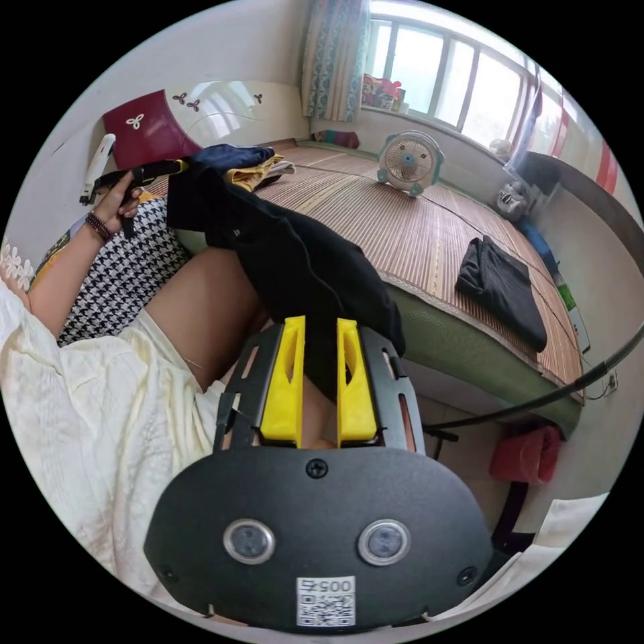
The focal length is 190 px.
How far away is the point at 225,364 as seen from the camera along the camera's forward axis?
384 mm

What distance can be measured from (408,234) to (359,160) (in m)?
1.360

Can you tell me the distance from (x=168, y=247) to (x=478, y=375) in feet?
4.100

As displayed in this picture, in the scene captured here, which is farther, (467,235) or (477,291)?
(467,235)

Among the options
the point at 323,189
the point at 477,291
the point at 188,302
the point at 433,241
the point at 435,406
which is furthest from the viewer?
the point at 435,406

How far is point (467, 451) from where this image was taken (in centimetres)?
79.3

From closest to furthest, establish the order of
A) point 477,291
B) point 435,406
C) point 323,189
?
point 477,291, point 323,189, point 435,406

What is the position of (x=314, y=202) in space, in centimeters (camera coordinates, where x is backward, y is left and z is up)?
(-69.5, 4.4, 51.3)

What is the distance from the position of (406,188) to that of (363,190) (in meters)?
0.310

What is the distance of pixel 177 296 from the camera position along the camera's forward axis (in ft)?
1.072

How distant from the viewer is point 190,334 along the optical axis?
325 mm

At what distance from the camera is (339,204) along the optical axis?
27.84 inches

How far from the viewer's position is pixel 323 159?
1237mm

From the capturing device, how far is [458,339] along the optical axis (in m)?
0.457

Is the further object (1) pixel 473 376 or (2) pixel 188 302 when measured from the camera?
(1) pixel 473 376

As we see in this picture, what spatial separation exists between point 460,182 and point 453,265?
81.41 inches

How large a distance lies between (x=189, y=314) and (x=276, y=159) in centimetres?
89.1

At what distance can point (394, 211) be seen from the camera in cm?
73.9

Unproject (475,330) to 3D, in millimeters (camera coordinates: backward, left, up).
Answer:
(-438, -434, -15)

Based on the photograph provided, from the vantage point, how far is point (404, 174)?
848mm

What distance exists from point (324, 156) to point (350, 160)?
0.245m

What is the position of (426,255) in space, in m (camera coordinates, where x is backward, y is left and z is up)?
(-0.580, -0.358, 0.243)

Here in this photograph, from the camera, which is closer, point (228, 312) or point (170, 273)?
point (228, 312)
